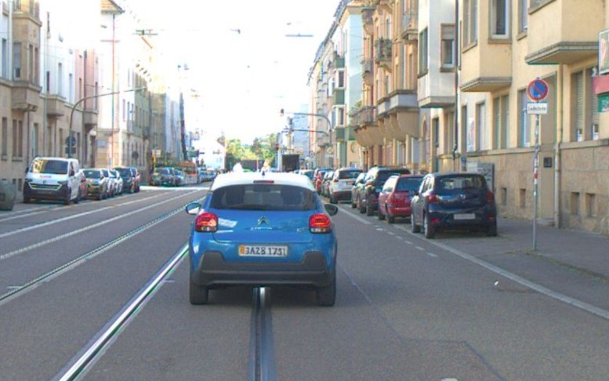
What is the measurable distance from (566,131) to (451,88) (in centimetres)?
1820

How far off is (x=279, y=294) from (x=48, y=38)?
198 feet

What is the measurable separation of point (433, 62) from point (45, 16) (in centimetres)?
2921

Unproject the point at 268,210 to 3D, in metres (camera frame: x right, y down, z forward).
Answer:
(-0.39, 0.21, 13.79)

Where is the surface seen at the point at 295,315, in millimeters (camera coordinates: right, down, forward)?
(-95, 1318, 14008)

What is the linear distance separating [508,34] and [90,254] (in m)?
19.4

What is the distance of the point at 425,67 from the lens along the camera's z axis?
2043 inches

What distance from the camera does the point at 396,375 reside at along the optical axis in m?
9.93

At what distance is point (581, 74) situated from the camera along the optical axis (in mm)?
31046

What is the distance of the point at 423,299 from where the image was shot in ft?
53.8

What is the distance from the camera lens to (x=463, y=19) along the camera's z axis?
42250 mm

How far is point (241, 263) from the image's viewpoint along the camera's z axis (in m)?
13.6

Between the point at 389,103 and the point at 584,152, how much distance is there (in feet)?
126

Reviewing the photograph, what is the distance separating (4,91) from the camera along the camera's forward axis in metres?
60.1

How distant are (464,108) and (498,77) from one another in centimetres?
963

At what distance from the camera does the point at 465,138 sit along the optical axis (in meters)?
49.0

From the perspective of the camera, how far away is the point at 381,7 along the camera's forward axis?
246 feet

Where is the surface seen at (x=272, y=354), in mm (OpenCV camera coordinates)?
(-284, 1382, 11193)
